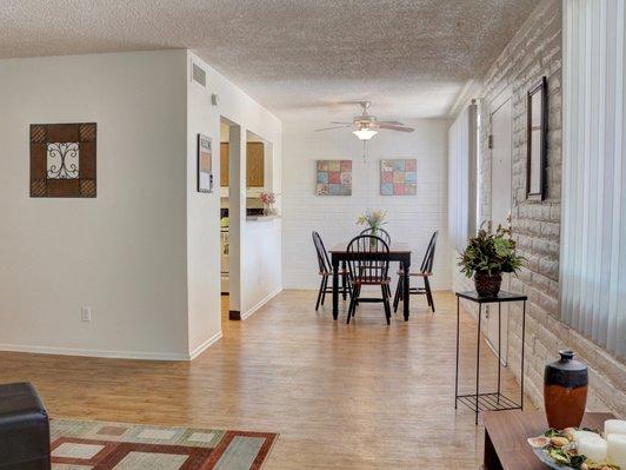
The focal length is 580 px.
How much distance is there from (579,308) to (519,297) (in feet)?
2.34

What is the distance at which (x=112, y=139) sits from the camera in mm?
4741

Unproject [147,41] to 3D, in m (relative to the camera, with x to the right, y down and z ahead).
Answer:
(-1.27, -1.48, 4.40)

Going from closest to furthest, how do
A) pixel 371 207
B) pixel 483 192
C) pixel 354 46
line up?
pixel 354 46 < pixel 483 192 < pixel 371 207

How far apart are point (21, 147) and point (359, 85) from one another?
3.29 meters

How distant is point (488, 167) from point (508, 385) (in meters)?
2.20

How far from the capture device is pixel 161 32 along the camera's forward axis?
4152 millimetres

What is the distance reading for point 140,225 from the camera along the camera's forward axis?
473cm

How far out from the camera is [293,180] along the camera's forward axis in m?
8.71

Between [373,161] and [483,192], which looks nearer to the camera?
[483,192]

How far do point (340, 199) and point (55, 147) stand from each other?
15.2 feet

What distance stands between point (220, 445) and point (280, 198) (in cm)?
592

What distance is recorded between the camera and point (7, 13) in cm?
373

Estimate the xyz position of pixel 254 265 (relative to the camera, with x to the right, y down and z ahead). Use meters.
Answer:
(-0.71, 0.37, 6.98)

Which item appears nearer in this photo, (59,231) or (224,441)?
(224,441)

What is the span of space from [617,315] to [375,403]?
1776mm

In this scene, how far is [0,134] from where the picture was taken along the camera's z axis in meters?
4.94

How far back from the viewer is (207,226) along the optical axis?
5.19 metres

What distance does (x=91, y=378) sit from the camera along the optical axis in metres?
4.16

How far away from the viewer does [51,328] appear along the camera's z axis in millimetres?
4911

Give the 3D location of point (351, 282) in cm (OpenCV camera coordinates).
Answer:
(43, 53, 650)

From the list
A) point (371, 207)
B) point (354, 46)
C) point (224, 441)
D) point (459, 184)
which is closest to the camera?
point (224, 441)

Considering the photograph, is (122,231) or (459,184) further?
(459,184)
